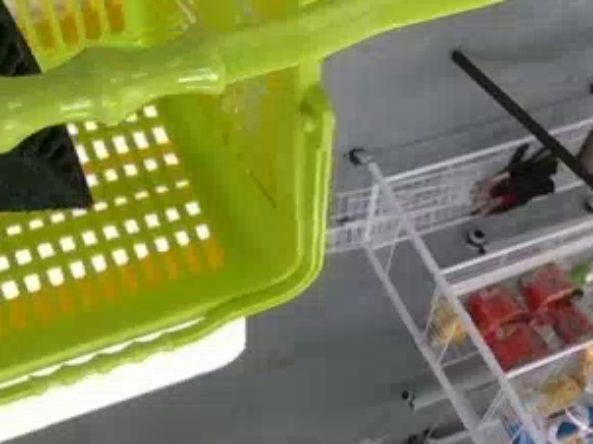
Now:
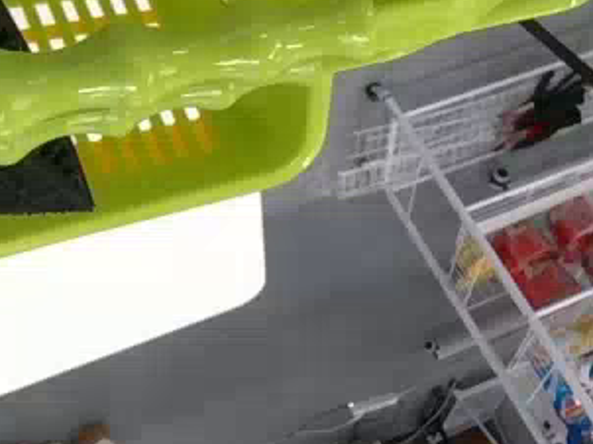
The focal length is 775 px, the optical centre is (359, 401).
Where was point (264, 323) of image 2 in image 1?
[241, 367]
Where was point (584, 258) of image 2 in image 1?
[554, 321]
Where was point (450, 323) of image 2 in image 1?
[426, 376]
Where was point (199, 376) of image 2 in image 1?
[177, 420]
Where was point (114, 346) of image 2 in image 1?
[99, 402]
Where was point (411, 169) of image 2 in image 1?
[390, 230]
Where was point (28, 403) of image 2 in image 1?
[6, 443]
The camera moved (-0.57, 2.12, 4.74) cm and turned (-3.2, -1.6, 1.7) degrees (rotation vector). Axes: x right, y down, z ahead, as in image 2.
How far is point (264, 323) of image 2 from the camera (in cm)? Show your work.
Match in image 1: (241, 367)
Lens distortion: small
With the camera's turn undone = (241, 367) rotated by (3.2, 1.6, -1.7) degrees = (261, 327)
Disparity in y = 327 - 323 = 4 px, too small to triangulate
Depth ~ 242.4 cm
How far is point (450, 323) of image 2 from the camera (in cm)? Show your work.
Match in image 1: (426, 376)
Lens distortion: small
With the camera's turn undone = (426, 376) rotated by (3.2, 1.6, -1.7) degrees = (447, 330)
Disparity in y = 330 - 323 = 7 px, too small to triangulate
Depth ~ 307.7 cm
